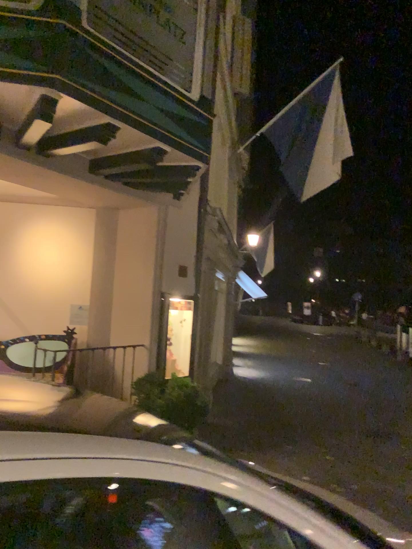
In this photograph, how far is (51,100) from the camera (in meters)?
3.06

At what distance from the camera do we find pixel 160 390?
448 cm

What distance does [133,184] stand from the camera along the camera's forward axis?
464cm

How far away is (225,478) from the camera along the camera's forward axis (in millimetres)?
1058

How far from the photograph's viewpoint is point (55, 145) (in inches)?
145

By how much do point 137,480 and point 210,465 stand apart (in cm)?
21

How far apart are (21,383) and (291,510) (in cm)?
86

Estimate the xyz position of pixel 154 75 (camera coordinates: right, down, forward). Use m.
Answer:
(-0.41, -1.57, 3.70)

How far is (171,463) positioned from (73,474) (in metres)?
0.23

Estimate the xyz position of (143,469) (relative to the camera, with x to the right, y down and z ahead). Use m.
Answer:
(-0.13, 0.42, 0.95)

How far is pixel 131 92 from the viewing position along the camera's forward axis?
11.4ft

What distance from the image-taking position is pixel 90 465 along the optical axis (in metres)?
0.90

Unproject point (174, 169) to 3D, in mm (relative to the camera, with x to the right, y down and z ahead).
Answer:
(-298, -944, 4344)

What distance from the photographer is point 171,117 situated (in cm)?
389

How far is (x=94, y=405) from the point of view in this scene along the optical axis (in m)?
1.17

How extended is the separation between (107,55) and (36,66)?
55 centimetres

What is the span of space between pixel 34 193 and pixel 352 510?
4219mm
